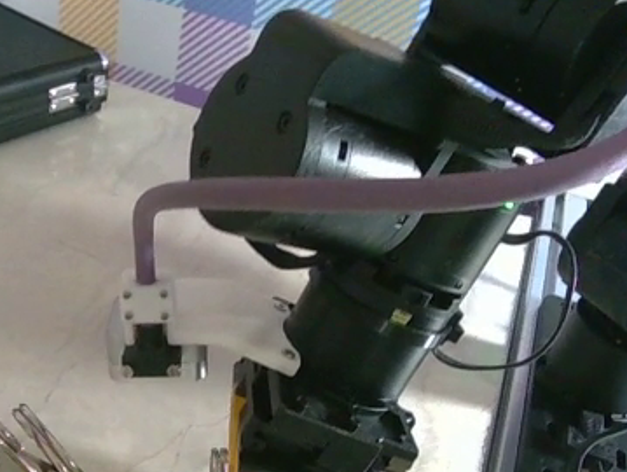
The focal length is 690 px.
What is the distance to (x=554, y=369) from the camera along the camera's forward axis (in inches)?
18.13

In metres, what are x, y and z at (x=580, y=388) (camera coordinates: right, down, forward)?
(0.164, 0.095, 0.448)

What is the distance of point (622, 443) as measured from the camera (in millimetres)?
445

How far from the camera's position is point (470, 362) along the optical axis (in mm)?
494

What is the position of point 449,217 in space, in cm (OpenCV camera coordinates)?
(4.4, -0.6, 23.6)

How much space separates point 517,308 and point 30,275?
37.3cm

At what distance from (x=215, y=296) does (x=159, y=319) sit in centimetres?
2.6

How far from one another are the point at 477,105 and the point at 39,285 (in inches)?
13.74

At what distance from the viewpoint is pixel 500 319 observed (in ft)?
1.79

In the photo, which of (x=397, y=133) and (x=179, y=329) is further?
(x=179, y=329)

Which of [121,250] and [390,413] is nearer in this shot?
[390,413]

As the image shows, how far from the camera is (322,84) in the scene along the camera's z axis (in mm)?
189

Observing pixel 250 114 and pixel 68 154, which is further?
pixel 68 154

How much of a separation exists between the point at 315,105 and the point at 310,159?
0.01 meters

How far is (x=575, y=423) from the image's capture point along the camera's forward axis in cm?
44.5

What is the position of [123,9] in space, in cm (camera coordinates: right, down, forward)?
(-23.4, -27.9, 82.8)

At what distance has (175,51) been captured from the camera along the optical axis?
83.0 cm

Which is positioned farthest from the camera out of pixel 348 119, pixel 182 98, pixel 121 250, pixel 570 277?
pixel 182 98

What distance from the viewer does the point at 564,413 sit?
0.45m

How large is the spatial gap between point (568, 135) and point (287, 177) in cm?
8.9

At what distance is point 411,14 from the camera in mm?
727

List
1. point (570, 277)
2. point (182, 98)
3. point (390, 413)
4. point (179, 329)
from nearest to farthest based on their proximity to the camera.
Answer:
1. point (179, 329)
2. point (390, 413)
3. point (570, 277)
4. point (182, 98)

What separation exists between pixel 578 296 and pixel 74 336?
1.046 ft
